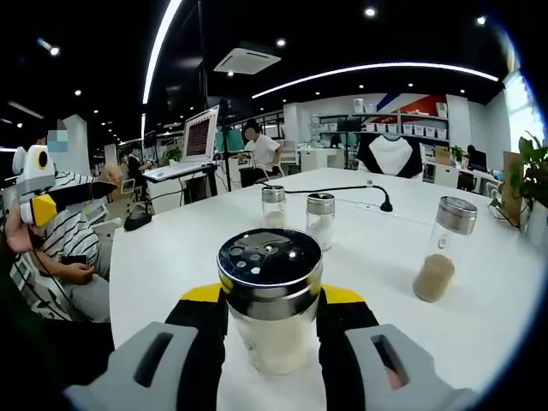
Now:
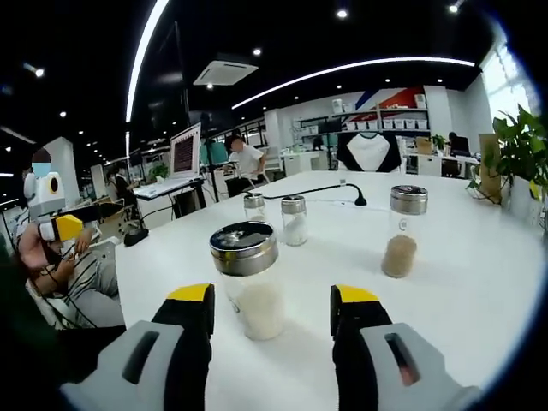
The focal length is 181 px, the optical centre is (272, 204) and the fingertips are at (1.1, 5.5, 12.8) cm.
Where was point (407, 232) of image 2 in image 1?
[445, 251]
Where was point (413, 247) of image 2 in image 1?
[451, 269]
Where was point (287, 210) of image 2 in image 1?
[313, 209]
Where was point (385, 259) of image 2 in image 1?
[419, 278]
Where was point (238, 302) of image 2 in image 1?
[251, 339]
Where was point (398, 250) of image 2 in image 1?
[435, 271]
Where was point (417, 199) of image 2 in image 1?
[467, 217]
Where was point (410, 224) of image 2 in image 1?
[450, 243]
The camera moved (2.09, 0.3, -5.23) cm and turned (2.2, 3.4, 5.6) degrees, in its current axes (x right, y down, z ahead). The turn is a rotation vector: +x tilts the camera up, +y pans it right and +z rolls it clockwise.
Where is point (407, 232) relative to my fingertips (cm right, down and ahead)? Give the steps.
Same point in image 1: (445, 251)
Lens distortion: too large to triangulate
Estimated depth ≈ 17.8 cm
Right of the camera ≈ 16.9 cm
Down from the camera ≈ 3.5 cm
Offset = (right, down, depth) - fingertips = (16.9, 3.5, 17.8) - (1.1, 5.5, 12.8) = (15.8, -2.0, 5.0) cm
Between the fingers? no
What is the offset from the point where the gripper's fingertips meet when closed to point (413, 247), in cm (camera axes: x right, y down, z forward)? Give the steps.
Same point in image 1: (451, 269)
Lens distortion: too large to triangulate
Estimated depth ≈ 17.7 cm
Right of the camera ≈ 18.4 cm
Down from the camera ≈ 5.5 cm
Offset = (right, down, depth) - fingertips = (18.4, 5.5, 17.7) - (1.1, 5.5, 12.8) = (17.3, 0.0, 4.9) cm
Between the fingers? no
